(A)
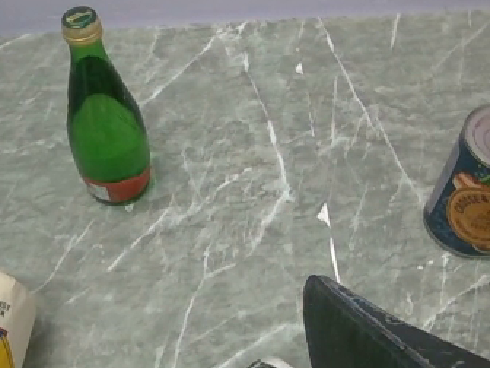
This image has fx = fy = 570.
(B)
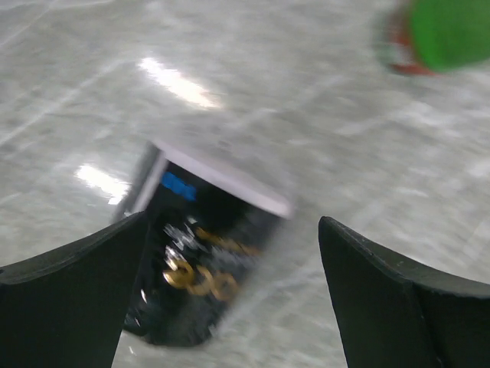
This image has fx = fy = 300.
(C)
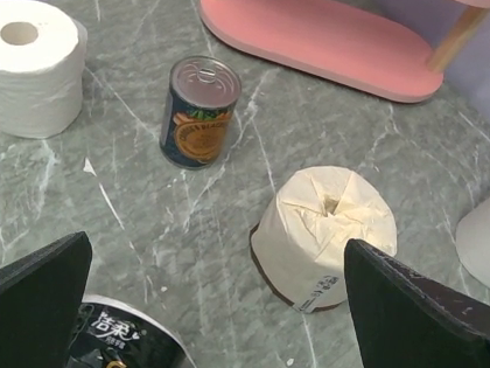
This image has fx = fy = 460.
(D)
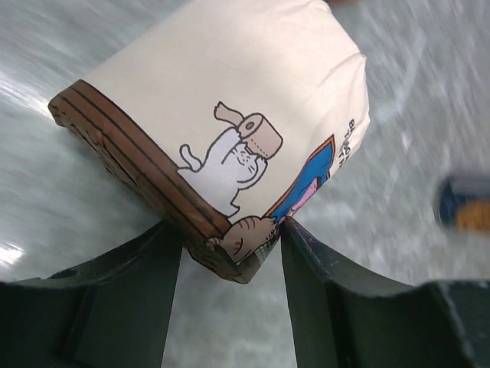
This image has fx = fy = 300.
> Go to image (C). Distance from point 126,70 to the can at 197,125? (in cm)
approx. 18.4 cm
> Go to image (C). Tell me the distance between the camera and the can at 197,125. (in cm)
approx. 47.1 cm
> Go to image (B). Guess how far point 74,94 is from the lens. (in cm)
approx. 22.2 cm
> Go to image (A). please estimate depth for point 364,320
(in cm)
approx. 11.1 cm
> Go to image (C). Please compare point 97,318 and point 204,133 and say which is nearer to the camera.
point 97,318
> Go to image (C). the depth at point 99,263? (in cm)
approx. 44.5 cm
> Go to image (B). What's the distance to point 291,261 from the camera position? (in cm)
approx. 27.7 cm
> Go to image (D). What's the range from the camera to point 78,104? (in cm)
approx. 9.6 cm
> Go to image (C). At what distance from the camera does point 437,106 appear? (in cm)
approx. 72.4 cm
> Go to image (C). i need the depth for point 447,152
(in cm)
approx. 67.1 cm
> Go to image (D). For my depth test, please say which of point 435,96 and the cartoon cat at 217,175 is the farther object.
point 435,96
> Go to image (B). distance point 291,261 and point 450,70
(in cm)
approx. 19.4 cm
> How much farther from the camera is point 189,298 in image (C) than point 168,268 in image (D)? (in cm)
32.8 cm
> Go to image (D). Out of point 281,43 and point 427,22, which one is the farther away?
point 427,22
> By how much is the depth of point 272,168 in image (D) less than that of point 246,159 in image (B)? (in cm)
14.8 cm
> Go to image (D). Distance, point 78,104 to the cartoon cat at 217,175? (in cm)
approx. 5.1 cm
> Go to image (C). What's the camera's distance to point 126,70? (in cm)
approx. 59.4 cm
